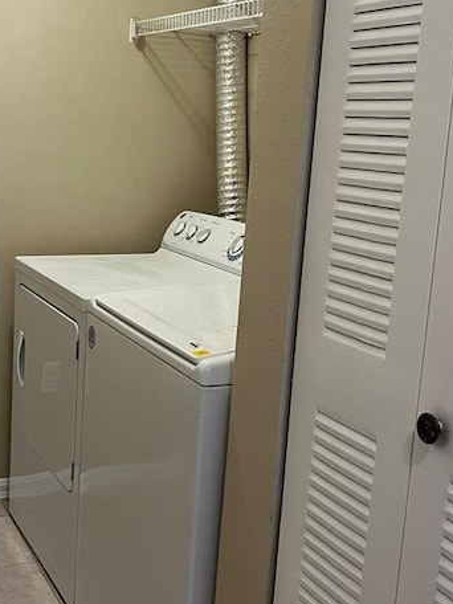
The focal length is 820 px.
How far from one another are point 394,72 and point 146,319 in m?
0.90

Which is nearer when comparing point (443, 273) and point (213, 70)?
point (443, 273)

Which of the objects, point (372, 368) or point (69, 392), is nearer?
point (372, 368)

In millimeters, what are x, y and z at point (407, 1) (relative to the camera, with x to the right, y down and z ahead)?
(255, -424, 1166)

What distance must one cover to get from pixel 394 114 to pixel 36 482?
186cm

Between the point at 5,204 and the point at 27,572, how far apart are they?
3.99 feet

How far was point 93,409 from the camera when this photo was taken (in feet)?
7.03

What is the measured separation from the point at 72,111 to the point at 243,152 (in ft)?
2.03

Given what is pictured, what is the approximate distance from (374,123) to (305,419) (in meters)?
0.51

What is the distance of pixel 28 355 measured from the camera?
2.66 metres

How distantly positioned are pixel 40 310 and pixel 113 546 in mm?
812

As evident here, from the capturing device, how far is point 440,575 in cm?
116

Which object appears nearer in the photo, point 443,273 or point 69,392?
point 443,273

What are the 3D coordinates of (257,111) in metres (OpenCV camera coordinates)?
(0.06, -0.34, 1.47)

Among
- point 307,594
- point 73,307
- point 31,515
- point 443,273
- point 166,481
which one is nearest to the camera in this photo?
point 443,273

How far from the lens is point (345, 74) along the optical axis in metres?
1.29

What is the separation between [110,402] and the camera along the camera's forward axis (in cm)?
203

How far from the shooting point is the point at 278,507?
149 cm

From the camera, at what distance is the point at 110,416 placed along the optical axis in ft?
6.66

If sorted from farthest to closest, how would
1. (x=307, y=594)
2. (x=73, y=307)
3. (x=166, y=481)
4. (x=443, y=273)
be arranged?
(x=73, y=307) > (x=166, y=481) > (x=307, y=594) > (x=443, y=273)

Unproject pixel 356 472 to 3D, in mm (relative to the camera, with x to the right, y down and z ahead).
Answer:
(202, 264, 1304)

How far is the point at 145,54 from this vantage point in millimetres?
2917

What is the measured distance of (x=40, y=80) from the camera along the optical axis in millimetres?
2762
